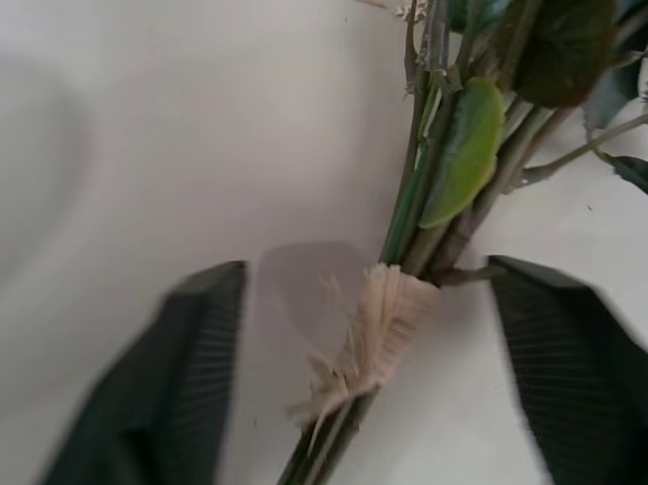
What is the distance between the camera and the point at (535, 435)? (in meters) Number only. 0.085
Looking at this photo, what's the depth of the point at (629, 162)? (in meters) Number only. 0.109
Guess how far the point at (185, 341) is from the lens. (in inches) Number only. 2.8
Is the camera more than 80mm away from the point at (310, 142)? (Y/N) Y
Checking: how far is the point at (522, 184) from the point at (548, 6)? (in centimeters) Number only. 3.9
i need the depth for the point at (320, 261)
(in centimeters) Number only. 11.5
